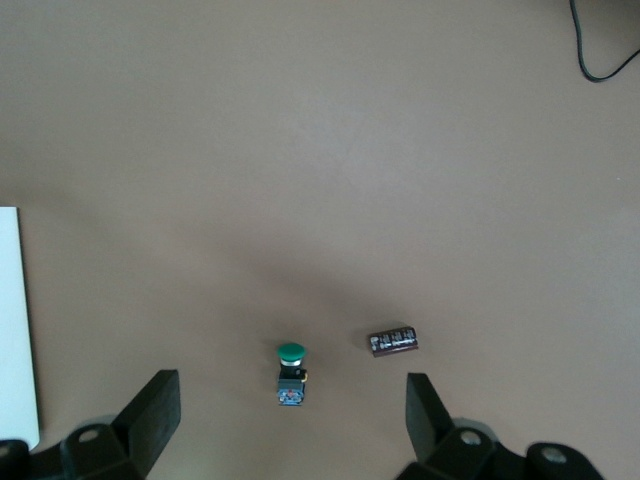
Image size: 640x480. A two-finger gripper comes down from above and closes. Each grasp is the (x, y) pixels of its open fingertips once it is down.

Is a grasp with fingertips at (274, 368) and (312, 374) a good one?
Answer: Yes

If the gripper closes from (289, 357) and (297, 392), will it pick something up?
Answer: No

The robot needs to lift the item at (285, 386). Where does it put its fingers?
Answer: [[273, 372], [314, 372]]

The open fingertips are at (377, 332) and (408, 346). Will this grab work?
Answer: No

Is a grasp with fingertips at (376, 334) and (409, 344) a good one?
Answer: No

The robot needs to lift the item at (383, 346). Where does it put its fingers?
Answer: [[388, 323], [397, 355]]

